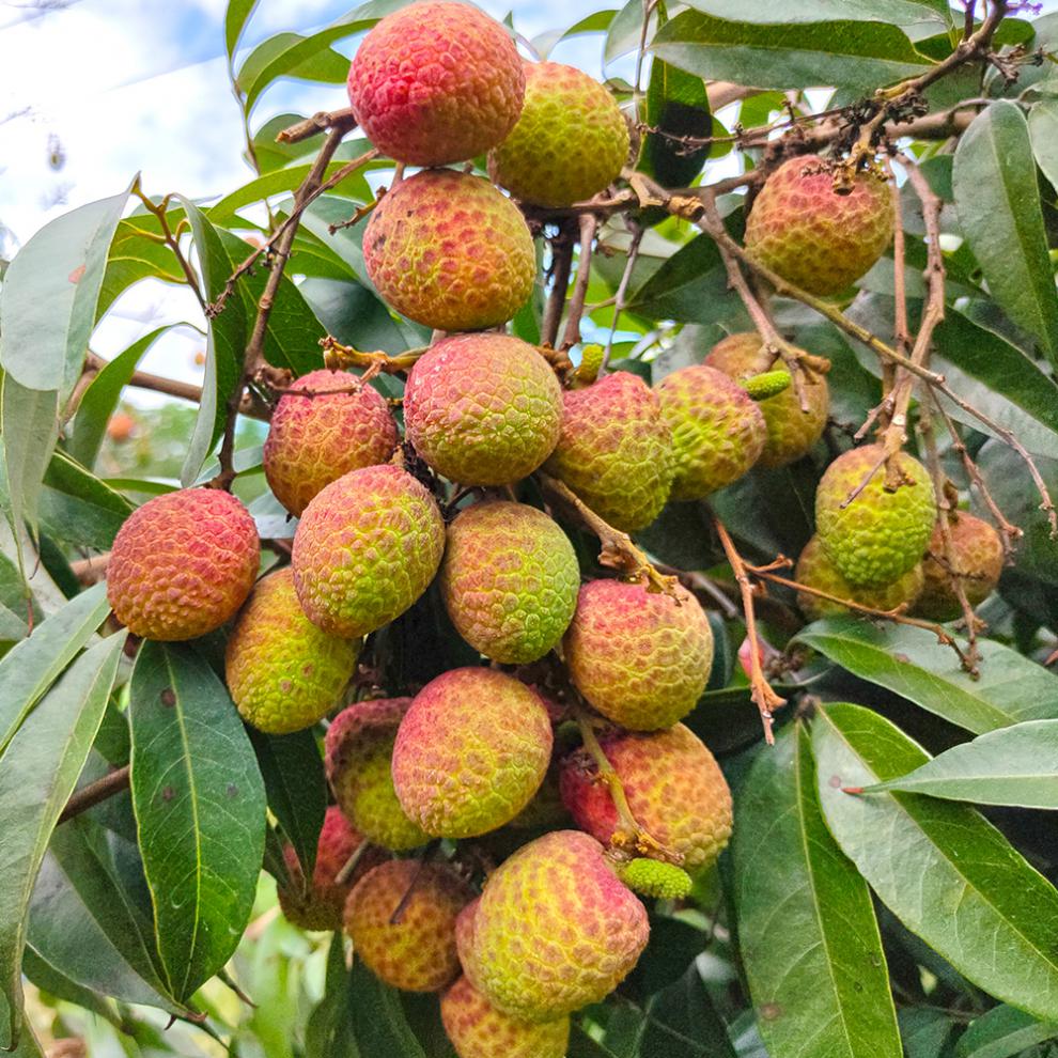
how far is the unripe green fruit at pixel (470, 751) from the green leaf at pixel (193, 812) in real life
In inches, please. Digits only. 2.1
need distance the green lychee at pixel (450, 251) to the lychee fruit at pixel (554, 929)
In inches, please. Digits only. 5.1
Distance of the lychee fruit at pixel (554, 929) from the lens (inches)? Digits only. 12.1
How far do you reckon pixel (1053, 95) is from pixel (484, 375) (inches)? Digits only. 6.0
